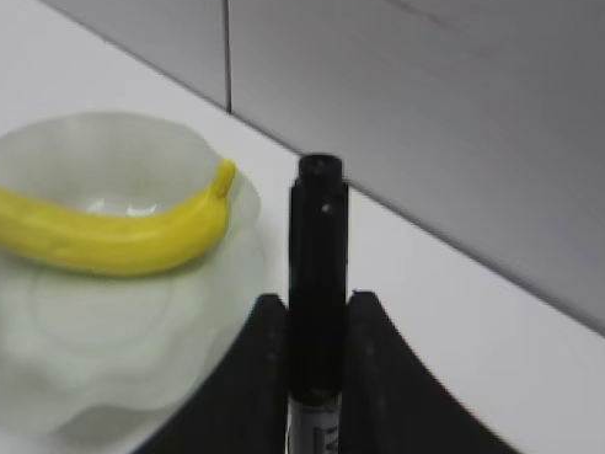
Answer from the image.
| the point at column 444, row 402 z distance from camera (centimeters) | 8 |
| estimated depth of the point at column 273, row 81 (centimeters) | 44 |
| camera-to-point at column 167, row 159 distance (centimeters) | 42 |
